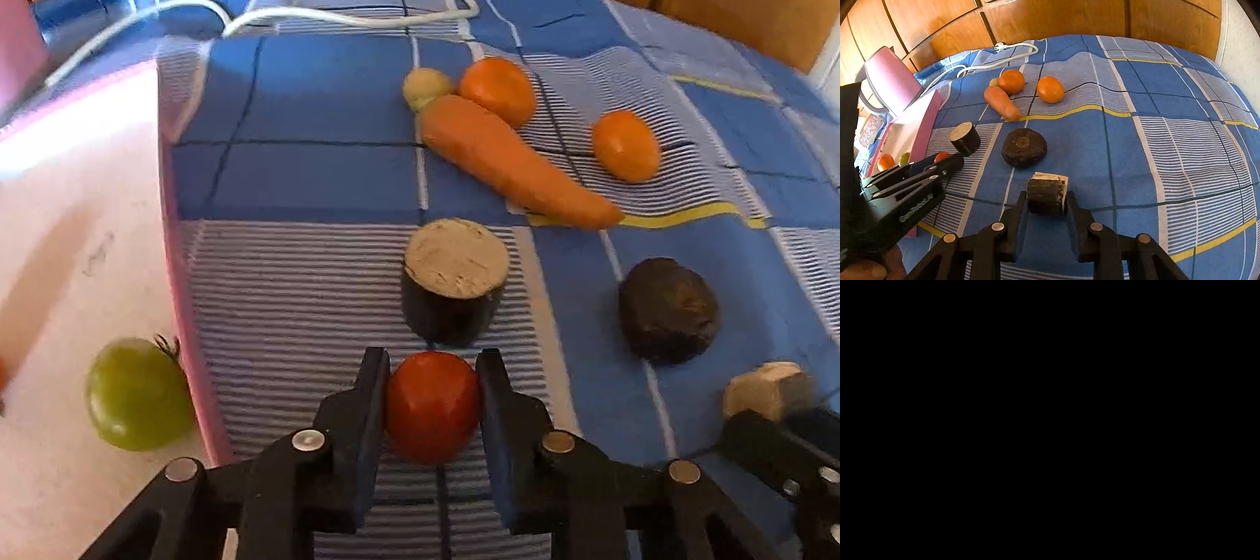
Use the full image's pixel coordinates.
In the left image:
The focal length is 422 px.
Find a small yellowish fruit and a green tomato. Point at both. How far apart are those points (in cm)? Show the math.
Small yellowish fruit: at (425, 88), depth ≈ 20.1 cm
Green tomato: at (138, 402), depth ≈ 8.6 cm
Offset across the image ≈ 14.2 cm
Depth offset = 20.1 − 8.6 = 11.5 cm
Straight-line distance = √(offset across the image² + depth offset²) = √(14.2² + 11.5²) = 18.3 cm
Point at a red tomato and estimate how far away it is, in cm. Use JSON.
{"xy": [431, 409], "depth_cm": 9.9}
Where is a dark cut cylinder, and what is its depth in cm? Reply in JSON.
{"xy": [454, 283], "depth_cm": 12.3}
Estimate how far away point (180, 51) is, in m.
0.21
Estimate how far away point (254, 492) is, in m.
0.06
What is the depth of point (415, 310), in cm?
13.2
